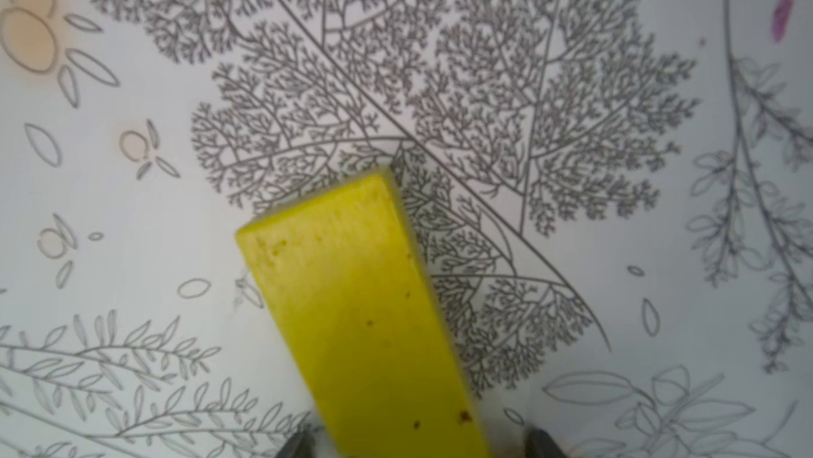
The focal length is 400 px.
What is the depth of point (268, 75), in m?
0.074
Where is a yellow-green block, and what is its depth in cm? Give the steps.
Location: (380, 361)
Endpoints: (324, 422), (461, 366)
Apparent size = √((461 − 324)² + (422 − 366)²) = 148 px
Actual size ≈ 2.9 cm
Distance = focal length × actual size ÷ apparent size = 400 × 2.9 ÷ 148 = 7.8 cm
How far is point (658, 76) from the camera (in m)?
0.074
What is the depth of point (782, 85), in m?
0.074
